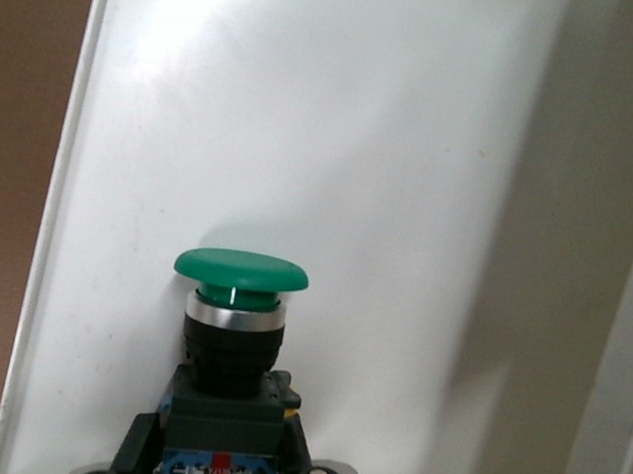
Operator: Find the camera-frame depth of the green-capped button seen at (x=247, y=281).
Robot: 5.1 in
